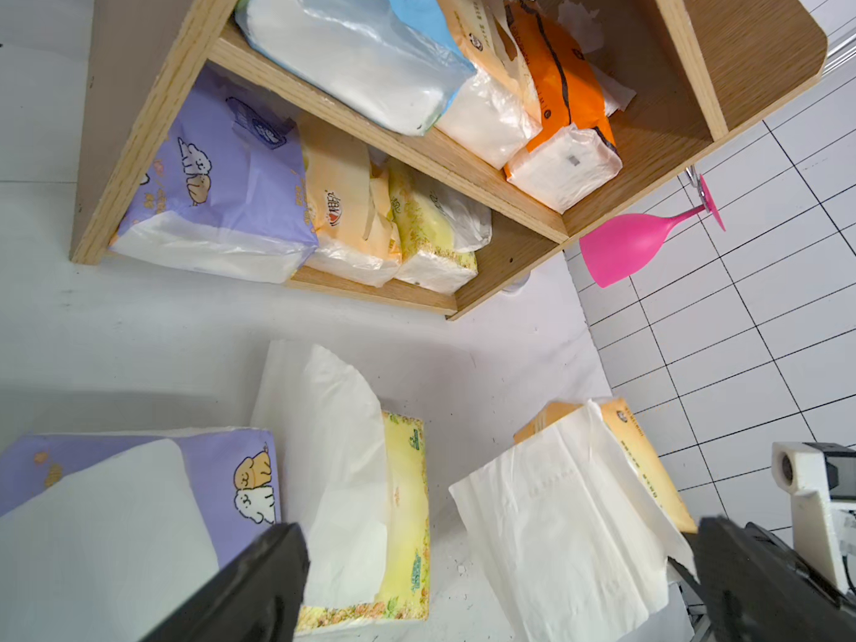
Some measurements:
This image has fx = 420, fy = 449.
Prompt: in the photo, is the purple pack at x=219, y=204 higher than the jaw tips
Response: Yes.

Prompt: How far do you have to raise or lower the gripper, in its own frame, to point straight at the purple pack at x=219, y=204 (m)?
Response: For the arm to point straight at the purple pack at x=219, y=204, its up/down shift in the tool frame is 0.024 metres up.

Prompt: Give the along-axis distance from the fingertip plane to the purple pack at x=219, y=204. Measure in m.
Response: The forward offset of the purple pack at x=219, y=204 from the gripper's fingertips along the gripper's axis is 0.181 metres.

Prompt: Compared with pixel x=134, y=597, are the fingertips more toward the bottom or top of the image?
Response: The fingertips are closer to the top edge than pixel x=134, y=597.

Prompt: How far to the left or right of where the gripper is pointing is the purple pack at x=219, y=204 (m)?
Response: The left-right offset of the purple pack at x=219, y=204 with respect to the end effector is 0.157 metres left.

